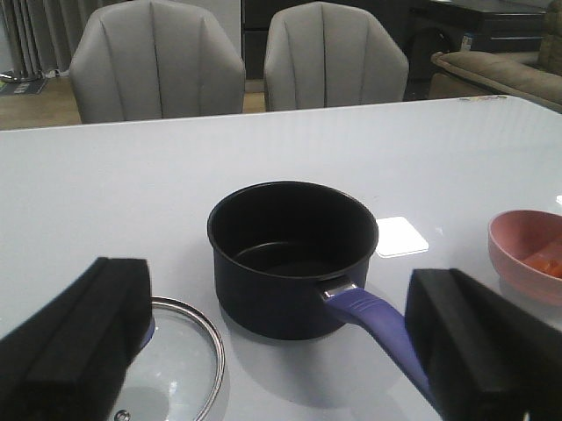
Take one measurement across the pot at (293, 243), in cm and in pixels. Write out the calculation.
Actual size ~ 14.7 cm
Opposite edges: (308, 339), (360, 204)
Size in pixels = sqrt((360 - 308)**2 + (339 - 204)**2) = 145 px
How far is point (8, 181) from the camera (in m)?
0.648
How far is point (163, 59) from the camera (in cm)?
119.0
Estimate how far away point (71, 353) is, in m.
0.077
